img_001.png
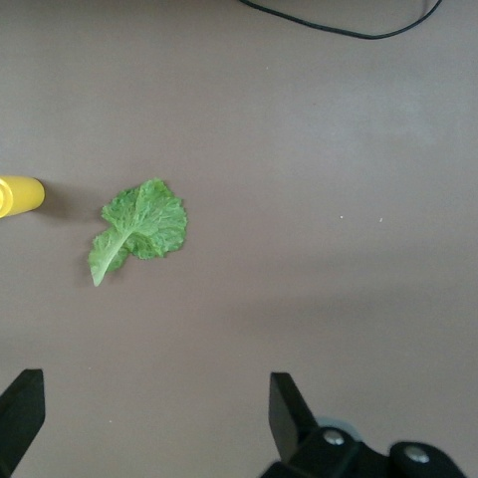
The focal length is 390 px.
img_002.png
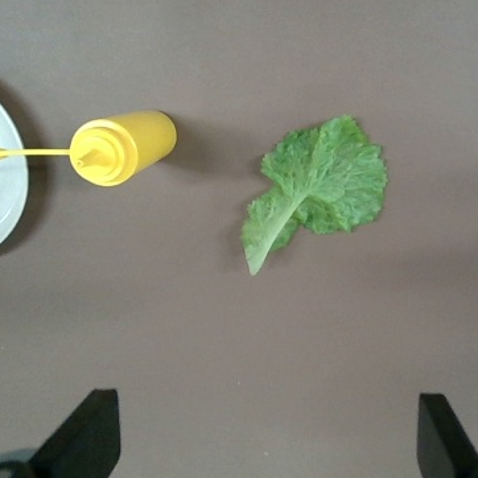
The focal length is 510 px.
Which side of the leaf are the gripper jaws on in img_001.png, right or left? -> right
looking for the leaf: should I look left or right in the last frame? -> right
